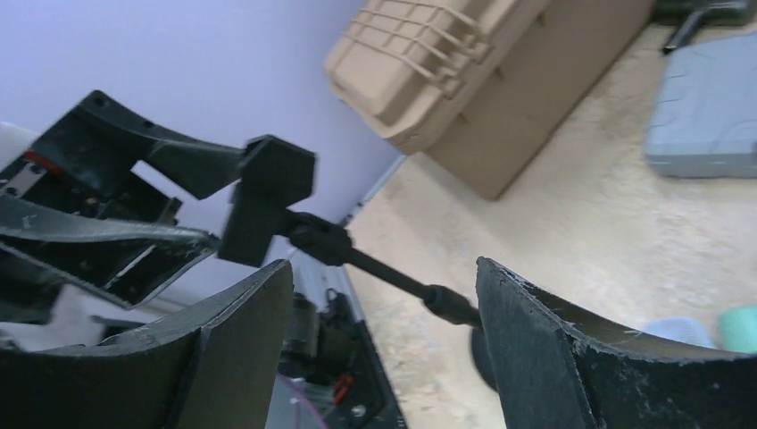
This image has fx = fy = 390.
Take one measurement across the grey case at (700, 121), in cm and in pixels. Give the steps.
True size ≈ 11.9 cm
Edge pixels: (700, 44), (700, 177)
Size in pixels = 177 - 44 = 133 px
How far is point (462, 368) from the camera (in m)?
0.418
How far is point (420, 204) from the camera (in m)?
0.586
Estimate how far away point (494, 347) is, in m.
0.127
